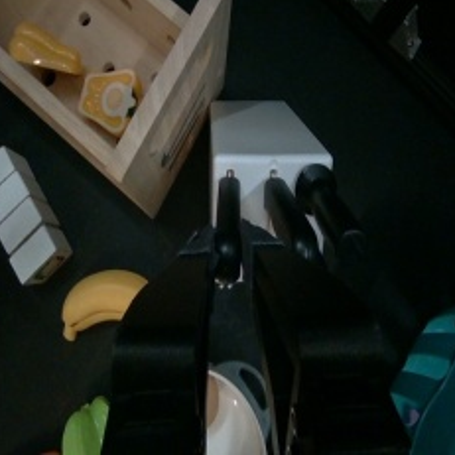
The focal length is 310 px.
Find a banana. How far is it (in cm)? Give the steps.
Position in the image: (107, 294)
Edges: (61, 316), (145, 280)
Span in pixels = √((145 - 61)² + (316 - 280)²) = 91 px
True span ≈ 7.5 cm
Depth = focal length · true span / span in pixels = 310 · 7.5 / 91 = 25.5 cm
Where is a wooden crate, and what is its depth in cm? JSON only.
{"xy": [95, 4], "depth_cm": 30.5}
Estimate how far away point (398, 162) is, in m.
0.307
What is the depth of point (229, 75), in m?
0.316
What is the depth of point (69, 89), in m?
0.298
